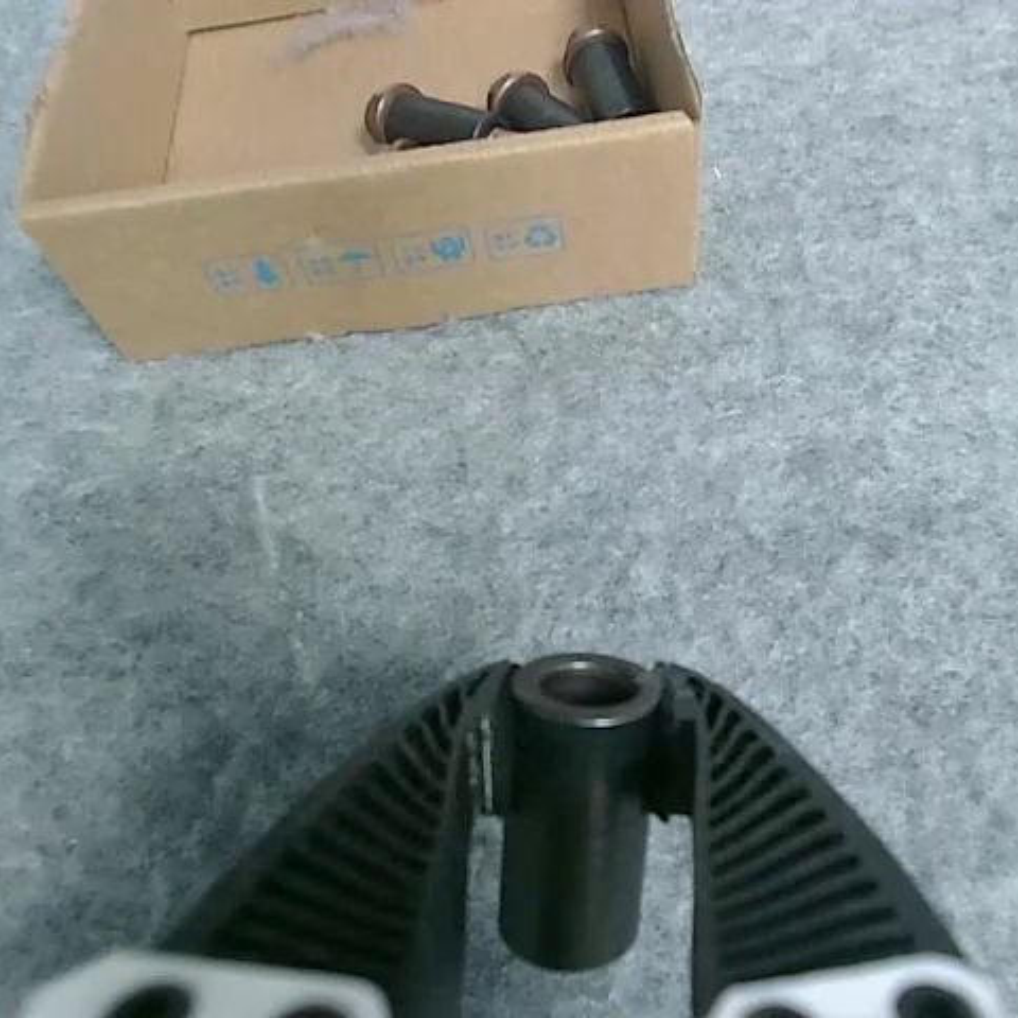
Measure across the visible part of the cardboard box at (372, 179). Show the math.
Real span ≈ 14.9 cm
Opposite edges: (22, 179), (698, 179)
Apparent span = 698 − 22 = 676 px
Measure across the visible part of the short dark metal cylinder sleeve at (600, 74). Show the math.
Real span ≈ 1.6 cm
Opposite edges: (575, 84), (631, 64)
Apparent span = √((631 − 575)² + (84 − 64)²) = 59 px
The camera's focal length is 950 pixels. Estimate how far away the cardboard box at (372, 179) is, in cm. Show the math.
Depth = focal length × real span / apparent span = 950 × 14.9 / 676 = 20.9 cm
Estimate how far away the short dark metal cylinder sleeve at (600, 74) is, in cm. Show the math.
Depth = focal length × real span / apparent span = 950 × 1.6 / 59 = 25.8 cm
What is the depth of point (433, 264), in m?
0.227
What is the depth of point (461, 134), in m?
0.250
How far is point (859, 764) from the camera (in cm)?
17.9
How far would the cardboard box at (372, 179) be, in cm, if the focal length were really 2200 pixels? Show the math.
Depth = focal length × real span / apparent span = 2200 × 14.9 / 676 = 48.5 cm
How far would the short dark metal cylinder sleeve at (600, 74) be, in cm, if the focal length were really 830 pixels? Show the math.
Depth = focal length × real span / apparent span = 830 × 1.6 / 59 = 22.5 cm
